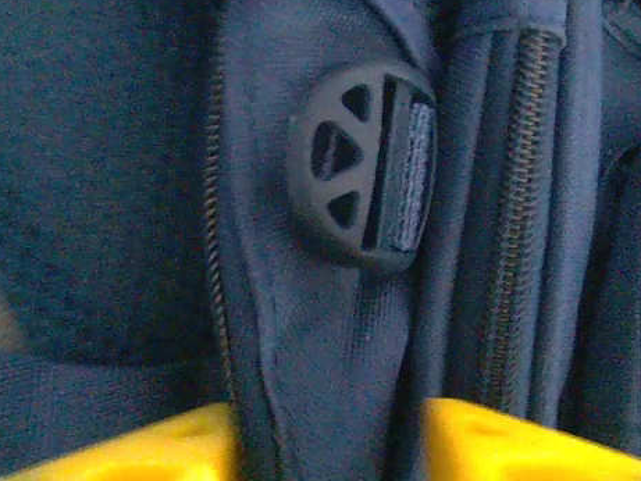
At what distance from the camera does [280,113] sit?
0.078 m

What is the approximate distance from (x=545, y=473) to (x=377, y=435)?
0.028 meters

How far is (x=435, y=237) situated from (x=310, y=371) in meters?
0.032

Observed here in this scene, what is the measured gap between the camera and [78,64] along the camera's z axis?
94mm

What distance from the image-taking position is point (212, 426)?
0.262 feet

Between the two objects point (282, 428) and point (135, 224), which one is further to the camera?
point (135, 224)

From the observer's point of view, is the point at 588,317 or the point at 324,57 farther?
the point at 588,317

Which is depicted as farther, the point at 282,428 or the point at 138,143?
the point at 138,143

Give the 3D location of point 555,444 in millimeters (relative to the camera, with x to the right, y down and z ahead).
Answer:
(31, 27, 72)

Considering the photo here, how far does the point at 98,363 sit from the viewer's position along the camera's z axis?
10.2cm

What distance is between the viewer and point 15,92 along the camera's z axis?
91 mm

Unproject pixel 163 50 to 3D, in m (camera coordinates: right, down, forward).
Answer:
(-0.029, -0.036, 0.101)

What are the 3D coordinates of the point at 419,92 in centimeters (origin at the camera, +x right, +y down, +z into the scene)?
(1.6, -2.4, 8.9)

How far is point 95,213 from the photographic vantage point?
98 millimetres

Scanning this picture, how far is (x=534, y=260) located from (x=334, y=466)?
46 mm

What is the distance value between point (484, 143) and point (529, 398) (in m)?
0.045

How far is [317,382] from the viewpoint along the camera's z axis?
0.083 m

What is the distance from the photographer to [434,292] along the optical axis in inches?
3.71

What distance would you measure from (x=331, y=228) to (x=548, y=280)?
41 millimetres

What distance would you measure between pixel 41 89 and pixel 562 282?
0.313 ft

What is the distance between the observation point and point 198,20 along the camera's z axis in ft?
0.343
